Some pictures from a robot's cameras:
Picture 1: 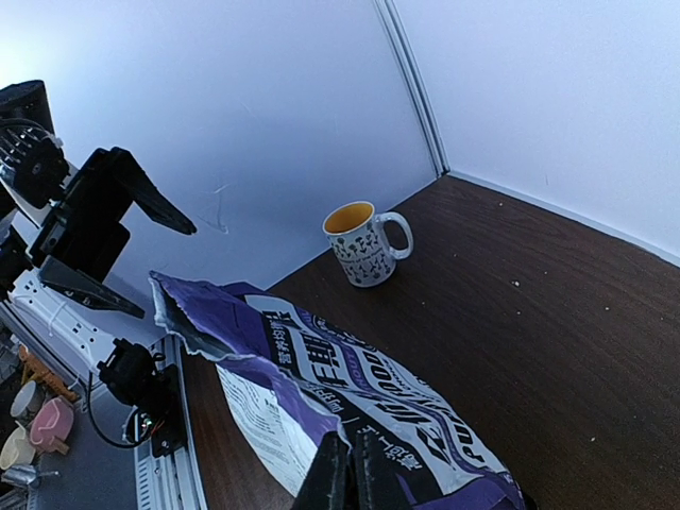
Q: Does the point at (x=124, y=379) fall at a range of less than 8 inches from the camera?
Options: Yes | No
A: No
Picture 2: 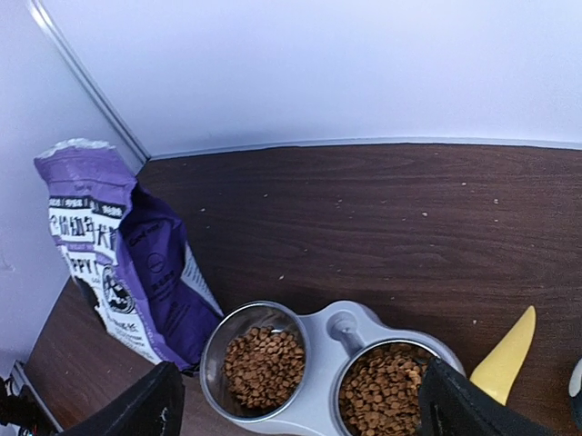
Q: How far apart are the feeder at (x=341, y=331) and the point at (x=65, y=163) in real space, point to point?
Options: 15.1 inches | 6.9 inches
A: 15.1 inches
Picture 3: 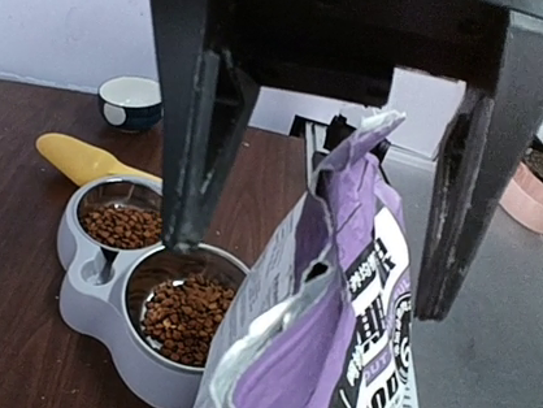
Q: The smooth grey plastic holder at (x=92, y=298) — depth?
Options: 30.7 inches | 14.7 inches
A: 14.7 inches
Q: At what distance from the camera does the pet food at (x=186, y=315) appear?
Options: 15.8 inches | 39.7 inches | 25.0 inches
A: 15.8 inches
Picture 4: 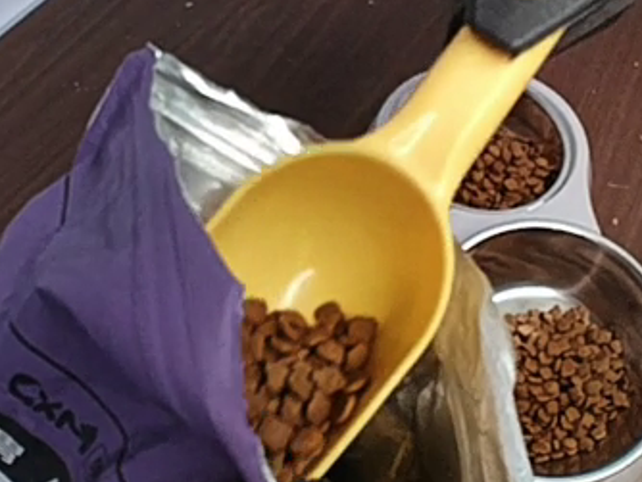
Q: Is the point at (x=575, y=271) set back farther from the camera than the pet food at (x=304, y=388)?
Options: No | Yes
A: Yes
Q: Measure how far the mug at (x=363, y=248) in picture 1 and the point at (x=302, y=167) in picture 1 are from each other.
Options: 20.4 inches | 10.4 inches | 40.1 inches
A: 10.4 inches
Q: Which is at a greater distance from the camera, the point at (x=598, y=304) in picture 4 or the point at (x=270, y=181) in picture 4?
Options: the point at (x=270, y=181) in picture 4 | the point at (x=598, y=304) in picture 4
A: the point at (x=598, y=304) in picture 4
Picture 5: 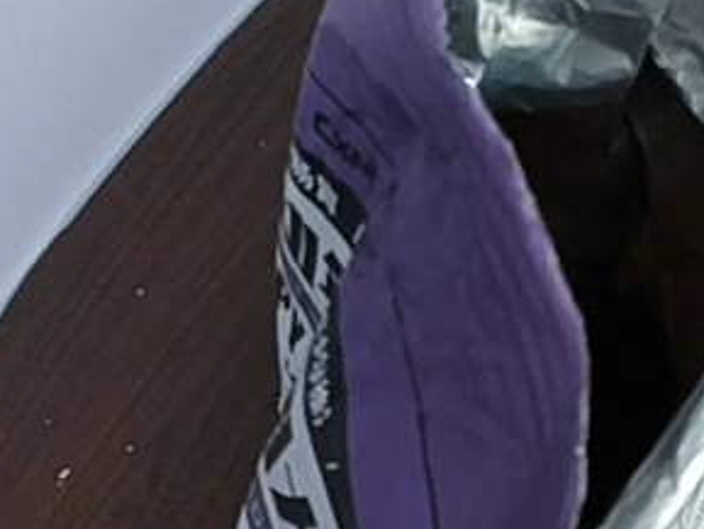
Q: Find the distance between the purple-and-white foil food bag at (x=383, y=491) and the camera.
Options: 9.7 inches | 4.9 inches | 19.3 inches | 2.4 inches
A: 4.9 inches
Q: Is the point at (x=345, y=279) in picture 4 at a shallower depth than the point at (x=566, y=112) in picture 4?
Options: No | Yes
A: Yes
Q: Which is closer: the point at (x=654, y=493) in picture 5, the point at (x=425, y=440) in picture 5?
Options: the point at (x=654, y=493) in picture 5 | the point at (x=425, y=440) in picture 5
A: the point at (x=654, y=493) in picture 5
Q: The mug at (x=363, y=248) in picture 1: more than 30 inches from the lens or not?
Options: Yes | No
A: No
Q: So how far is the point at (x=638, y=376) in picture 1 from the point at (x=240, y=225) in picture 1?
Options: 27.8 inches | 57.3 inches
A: 27.8 inches
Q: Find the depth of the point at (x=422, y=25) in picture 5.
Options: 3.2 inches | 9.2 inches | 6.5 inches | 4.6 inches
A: 4.6 inches
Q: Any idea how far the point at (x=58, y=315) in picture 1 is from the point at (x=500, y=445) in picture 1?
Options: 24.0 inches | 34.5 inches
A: 24.0 inches
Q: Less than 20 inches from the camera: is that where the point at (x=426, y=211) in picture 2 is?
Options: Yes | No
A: Yes
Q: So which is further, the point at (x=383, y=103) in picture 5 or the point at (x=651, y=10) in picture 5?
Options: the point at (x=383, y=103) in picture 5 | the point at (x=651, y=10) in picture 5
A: the point at (x=651, y=10) in picture 5
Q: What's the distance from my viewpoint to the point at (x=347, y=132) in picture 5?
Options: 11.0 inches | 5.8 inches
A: 5.8 inches
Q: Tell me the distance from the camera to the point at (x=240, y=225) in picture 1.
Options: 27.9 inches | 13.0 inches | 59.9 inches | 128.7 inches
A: 27.9 inches
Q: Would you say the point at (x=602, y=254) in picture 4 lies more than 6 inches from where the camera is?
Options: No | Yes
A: Yes
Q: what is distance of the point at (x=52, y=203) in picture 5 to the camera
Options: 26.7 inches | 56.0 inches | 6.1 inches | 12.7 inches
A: 26.7 inches
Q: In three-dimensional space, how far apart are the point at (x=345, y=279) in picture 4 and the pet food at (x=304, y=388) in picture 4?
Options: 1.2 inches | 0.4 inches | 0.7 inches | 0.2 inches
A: 1.2 inches
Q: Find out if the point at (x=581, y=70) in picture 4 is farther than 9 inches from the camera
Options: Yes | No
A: Yes
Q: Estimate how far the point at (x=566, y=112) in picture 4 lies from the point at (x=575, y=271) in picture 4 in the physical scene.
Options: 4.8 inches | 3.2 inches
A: 4.8 inches
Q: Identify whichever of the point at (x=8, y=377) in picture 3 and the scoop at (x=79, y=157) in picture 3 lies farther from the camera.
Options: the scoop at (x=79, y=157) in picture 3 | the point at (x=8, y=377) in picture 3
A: the scoop at (x=79, y=157) in picture 3
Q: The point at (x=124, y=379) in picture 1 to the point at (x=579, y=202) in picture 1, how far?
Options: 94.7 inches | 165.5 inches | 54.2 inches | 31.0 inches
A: 31.0 inches
